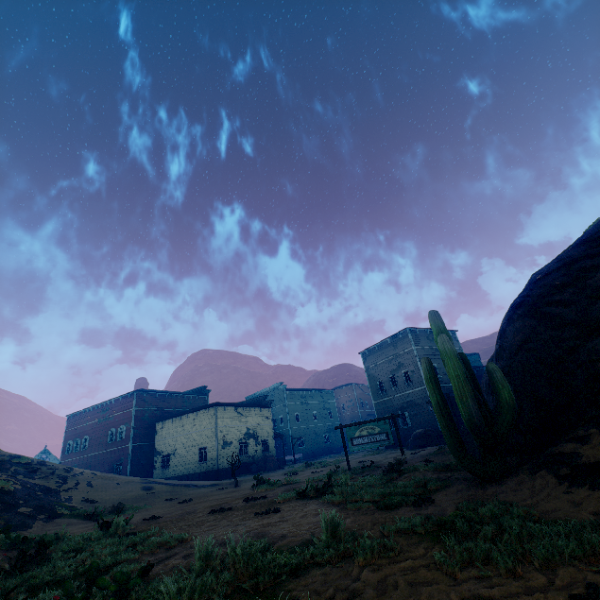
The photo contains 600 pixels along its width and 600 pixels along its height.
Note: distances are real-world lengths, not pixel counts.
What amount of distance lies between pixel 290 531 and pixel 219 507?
6130 mm

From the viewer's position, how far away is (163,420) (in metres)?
36.1

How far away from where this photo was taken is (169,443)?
3473cm

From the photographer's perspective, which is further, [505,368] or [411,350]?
[411,350]

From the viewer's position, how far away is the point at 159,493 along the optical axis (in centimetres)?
1843

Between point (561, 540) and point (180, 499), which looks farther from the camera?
point (180, 499)

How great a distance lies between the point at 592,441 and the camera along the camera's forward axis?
17.0 ft

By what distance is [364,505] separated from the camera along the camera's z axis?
6.89 m

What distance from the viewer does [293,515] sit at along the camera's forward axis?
288 inches

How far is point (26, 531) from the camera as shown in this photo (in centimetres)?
1064

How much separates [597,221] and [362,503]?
519 inches

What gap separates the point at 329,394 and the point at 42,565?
56.3 meters

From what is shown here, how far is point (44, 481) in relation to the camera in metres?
17.7

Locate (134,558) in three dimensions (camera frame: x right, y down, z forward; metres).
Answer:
(-3.13, 4.92, 5.71)

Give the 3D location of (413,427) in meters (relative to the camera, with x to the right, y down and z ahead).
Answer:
(11.36, 12.88, 30.29)

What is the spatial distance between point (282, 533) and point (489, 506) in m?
3.70

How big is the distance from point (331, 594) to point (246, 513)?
21.8 ft

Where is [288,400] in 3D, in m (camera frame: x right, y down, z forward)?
(-1.98, 17.72, 52.93)

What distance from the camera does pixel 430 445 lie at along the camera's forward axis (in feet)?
79.0

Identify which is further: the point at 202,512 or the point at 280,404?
the point at 280,404

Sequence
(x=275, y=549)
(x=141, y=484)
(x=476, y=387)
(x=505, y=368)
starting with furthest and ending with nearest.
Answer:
(x=141, y=484) → (x=505, y=368) → (x=476, y=387) → (x=275, y=549)

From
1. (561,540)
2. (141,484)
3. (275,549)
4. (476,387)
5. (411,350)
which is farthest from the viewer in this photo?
(411,350)

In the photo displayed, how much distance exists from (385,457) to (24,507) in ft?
62.1
